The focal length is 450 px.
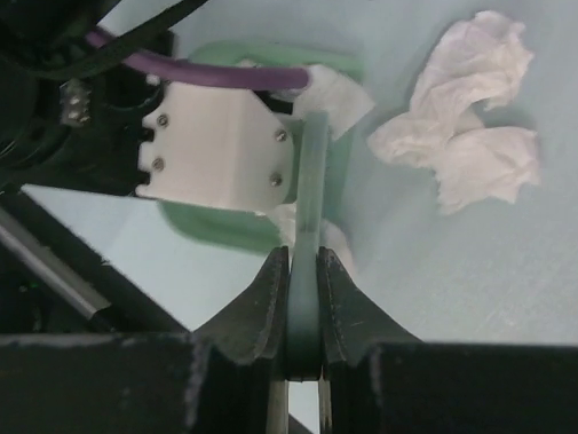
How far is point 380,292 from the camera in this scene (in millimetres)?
309

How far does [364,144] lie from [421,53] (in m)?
0.071

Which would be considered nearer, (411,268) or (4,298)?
(411,268)

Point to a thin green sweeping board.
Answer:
(310, 175)

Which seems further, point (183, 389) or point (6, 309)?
point (6, 309)

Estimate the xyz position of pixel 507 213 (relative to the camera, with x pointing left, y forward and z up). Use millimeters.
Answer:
(-140, 282, 3)

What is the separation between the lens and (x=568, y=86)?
268mm

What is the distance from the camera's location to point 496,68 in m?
0.279

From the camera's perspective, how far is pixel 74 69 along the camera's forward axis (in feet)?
0.465

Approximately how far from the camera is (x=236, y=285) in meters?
0.340

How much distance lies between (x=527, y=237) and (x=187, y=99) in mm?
224

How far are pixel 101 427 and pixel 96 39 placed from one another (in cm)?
15.0

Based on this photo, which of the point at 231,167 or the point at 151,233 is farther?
the point at 151,233

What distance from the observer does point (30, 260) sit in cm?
39.0

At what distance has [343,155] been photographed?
0.310 metres

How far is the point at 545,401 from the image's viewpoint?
3.2 centimetres

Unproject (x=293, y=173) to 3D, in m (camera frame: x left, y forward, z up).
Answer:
(-0.002, 0.204, 0.020)

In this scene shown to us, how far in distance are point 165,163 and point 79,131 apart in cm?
3.9
